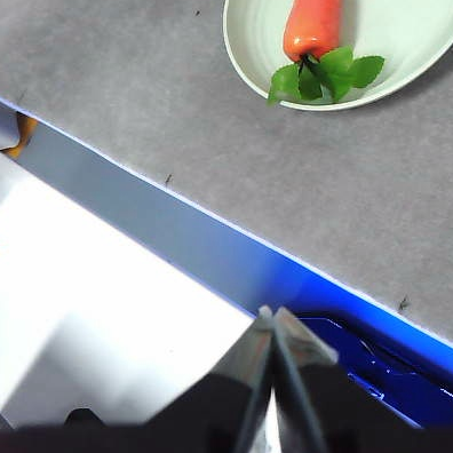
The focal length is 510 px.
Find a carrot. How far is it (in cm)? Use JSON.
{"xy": [312, 26], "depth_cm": 36.0}
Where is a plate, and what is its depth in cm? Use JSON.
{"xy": [408, 4], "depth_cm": 37.9}
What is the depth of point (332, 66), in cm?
35.0
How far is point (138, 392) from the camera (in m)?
0.372
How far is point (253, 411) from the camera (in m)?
0.094
